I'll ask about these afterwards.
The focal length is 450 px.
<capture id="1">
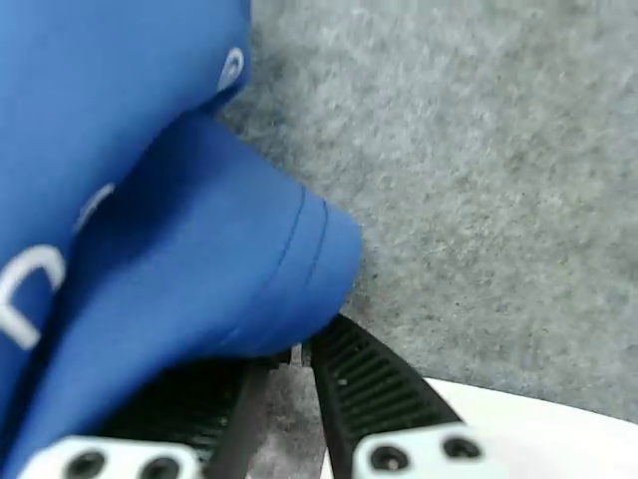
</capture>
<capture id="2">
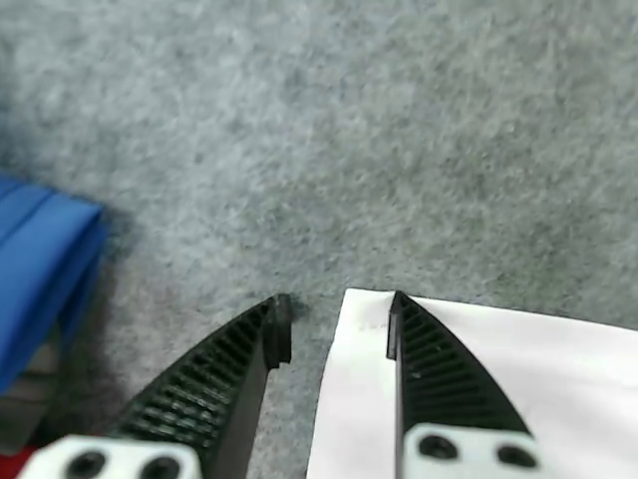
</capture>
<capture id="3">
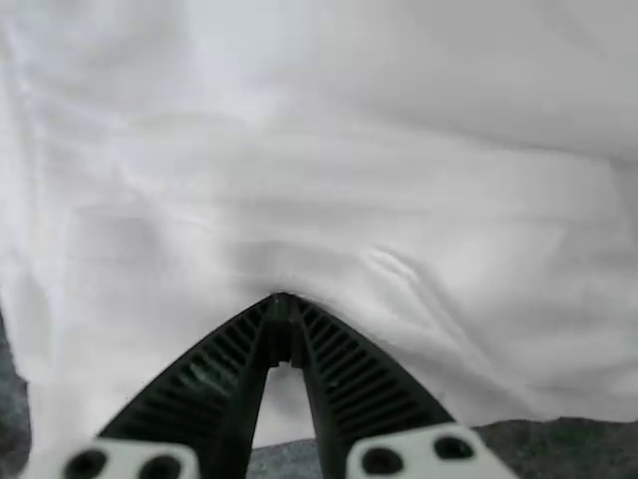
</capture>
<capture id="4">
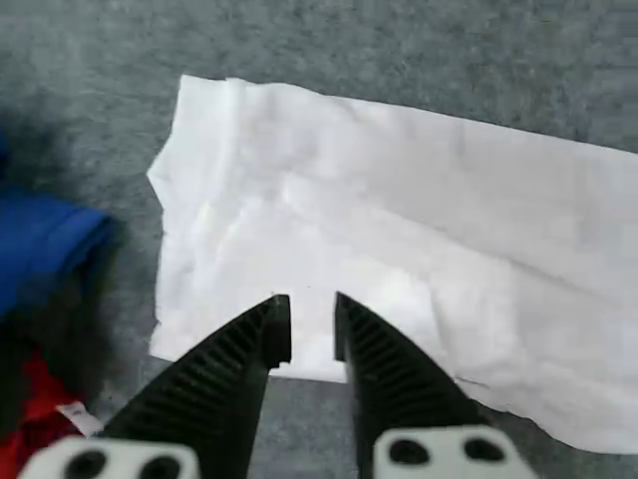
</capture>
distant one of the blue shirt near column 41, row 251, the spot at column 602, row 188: spot at column 602, row 188
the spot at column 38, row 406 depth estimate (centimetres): 17.3
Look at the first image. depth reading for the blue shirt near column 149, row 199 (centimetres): 8.6
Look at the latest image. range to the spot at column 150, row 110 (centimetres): 20.3
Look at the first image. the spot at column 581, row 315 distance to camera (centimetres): 14.4
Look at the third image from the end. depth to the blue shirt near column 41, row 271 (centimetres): 8.5
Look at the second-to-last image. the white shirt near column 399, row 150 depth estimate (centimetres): 11.7
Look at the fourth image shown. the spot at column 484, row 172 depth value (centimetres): 20.9
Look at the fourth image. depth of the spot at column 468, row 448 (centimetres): 7.6
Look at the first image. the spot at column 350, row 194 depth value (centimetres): 13.6
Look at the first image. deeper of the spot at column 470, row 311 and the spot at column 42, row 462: spot at column 470, row 311
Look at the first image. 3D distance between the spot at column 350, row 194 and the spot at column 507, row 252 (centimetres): 5.2
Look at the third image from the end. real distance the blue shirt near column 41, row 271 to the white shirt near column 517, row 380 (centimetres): 12.1
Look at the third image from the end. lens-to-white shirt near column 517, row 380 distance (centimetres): 12.7
